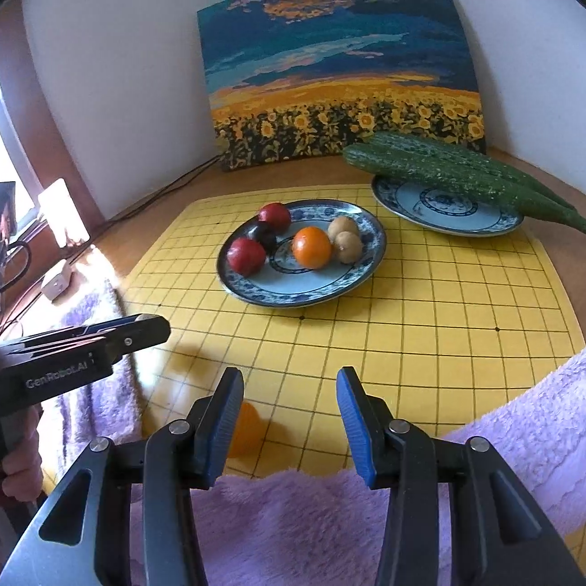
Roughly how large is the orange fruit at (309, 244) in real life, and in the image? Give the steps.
Physical size ≈ 3.4 cm
Edge pixels: (303, 228), (320, 268)
Size in the image = √((320 - 303)² + (268 - 228)²) = 43 px
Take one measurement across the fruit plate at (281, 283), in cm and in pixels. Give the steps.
Physical size ≈ 14.5 cm
Edge pixels: (217, 273), (385, 234)
Size in the image = √((385 - 217)² + (273 - 234)²) = 172 px
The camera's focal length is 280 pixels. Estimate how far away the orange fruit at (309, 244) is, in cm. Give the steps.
Depth = focal length · physical size / size in the image = 280 · 3.4 / 43 = 22.1 cm
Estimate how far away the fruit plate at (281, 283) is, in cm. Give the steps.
Depth = focal length · physical size / size in the image = 280 · 14.5 / 172 = 23.6 cm
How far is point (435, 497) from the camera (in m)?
0.046
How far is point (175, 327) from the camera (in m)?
0.221
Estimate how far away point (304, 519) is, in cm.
9.1
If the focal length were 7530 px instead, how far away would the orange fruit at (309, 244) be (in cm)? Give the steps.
Depth = focal length · physical size / size in the image = 7530 · 3.4 / 43 = 595.4 cm
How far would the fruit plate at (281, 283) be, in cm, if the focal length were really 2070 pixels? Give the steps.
Depth = focal length · physical size / size in the image = 2070 · 14.5 / 172 = 174.5 cm
